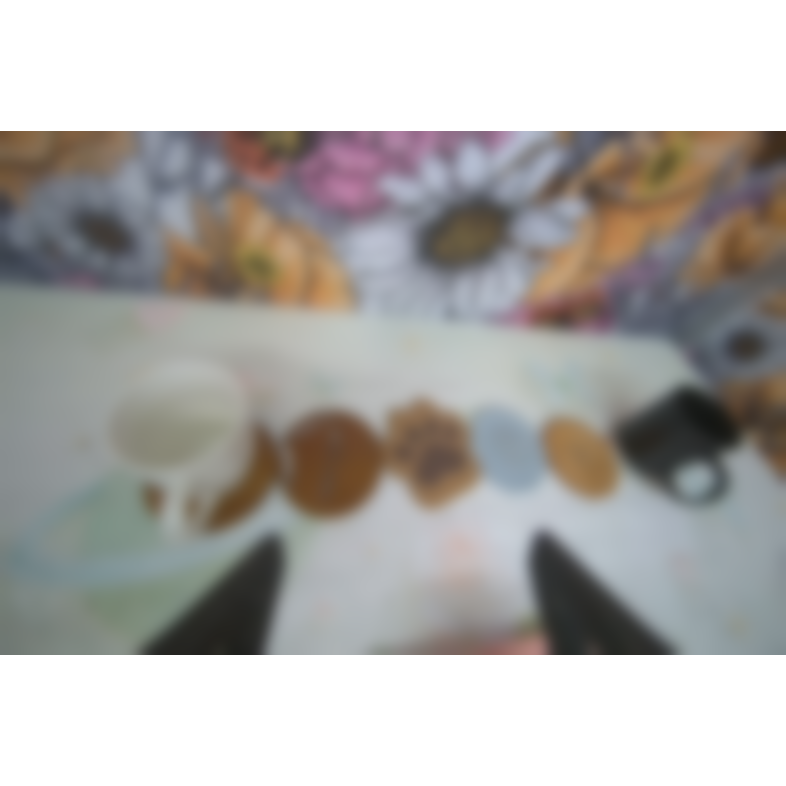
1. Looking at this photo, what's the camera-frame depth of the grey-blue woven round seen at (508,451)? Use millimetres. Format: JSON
{"result_mm": 376}
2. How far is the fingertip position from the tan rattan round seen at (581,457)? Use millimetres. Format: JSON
{"result_mm": 387}
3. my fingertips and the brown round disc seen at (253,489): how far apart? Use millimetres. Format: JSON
{"result_mm": 244}
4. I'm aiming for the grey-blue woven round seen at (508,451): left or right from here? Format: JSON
{"result": "right"}
